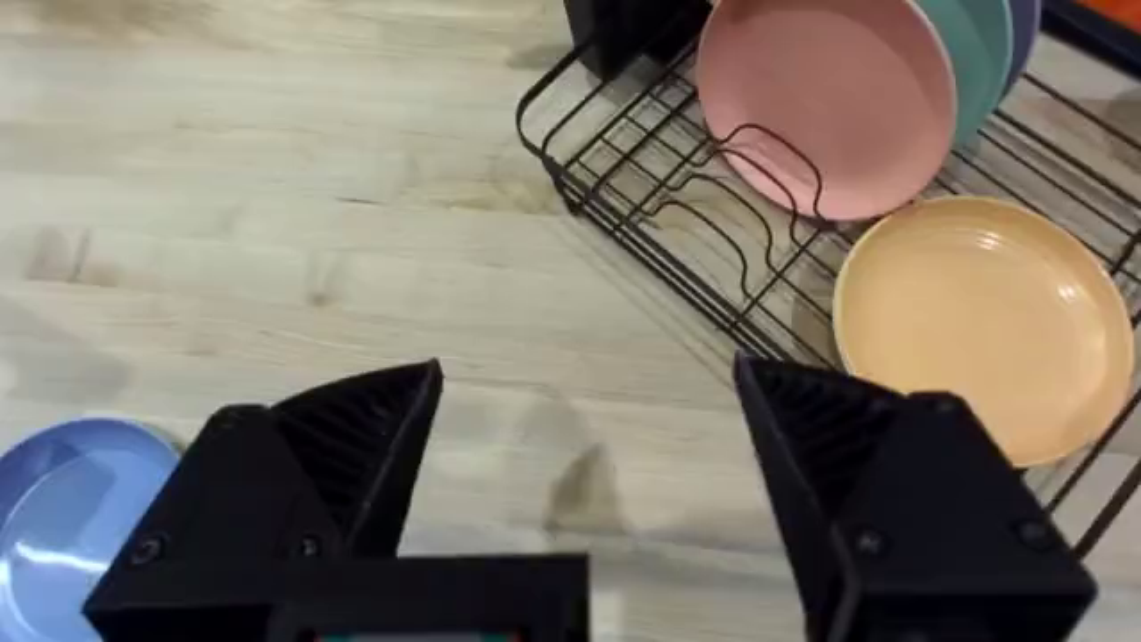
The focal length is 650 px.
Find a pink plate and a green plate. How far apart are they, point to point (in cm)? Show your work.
Pink plate: at (826, 70), depth ~ 41.4 cm
Green plate: at (976, 36), depth ~ 37.4 cm
Gap across the image ~ 7.1 cm
Depth gap = 41.4 - 37.4 = 4.0 cm
Distance = sqrt(gap across the image**2 + depth gap**2) = sqrt(7.1**2 + 4.0**2) = 8.1 cm
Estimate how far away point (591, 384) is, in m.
0.459
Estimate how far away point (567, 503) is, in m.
0.436
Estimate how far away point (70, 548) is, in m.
0.442
